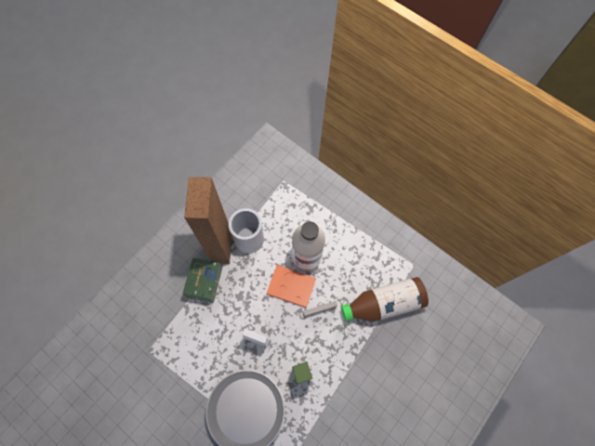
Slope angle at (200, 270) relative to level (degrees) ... 0 degrees
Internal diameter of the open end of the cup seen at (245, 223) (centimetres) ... 5.1 centimetres
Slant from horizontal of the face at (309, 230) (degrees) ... 1 degree
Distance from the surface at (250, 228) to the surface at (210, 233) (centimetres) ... 20.3 centimetres
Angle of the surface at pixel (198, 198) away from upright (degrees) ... 90 degrees
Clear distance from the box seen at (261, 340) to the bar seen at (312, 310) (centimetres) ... 8.0 centimetres
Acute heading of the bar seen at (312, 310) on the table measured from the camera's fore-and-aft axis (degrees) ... 70 degrees
